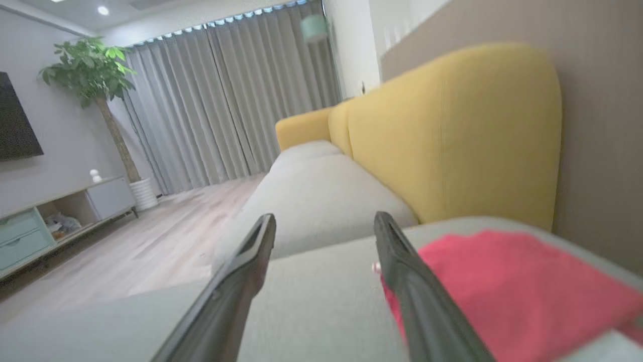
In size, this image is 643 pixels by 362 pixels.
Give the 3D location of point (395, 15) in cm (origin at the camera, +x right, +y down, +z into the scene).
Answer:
(47.3, -119.5, 156.6)

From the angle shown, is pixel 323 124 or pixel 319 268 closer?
pixel 319 268

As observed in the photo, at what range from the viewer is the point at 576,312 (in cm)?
19.8

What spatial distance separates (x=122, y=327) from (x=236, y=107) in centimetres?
355.0

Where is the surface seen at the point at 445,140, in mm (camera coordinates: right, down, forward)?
(263, -129, 522)

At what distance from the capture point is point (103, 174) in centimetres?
278.5

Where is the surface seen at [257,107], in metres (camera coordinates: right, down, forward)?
(-0.900, -1.317, 3.469)

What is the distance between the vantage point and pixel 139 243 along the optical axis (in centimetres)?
189.1

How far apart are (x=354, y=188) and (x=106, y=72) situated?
3.246m

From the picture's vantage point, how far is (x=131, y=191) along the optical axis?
8.733 ft

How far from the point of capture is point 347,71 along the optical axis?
2.675 m

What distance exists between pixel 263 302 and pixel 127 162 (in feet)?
11.314

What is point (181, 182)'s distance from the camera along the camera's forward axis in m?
3.691

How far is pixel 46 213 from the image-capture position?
2.042 m

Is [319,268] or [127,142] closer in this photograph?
[319,268]

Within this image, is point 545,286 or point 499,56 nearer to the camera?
point 545,286

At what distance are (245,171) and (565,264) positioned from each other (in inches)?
148.72

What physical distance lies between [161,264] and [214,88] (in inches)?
108.68

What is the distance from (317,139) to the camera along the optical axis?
278.1 cm

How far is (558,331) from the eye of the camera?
18.6cm

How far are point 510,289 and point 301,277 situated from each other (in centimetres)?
26.8

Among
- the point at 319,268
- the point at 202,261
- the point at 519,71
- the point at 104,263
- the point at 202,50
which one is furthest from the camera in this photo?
the point at 202,50

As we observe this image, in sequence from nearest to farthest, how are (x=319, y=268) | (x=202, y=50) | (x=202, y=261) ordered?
1. (x=319, y=268)
2. (x=202, y=261)
3. (x=202, y=50)
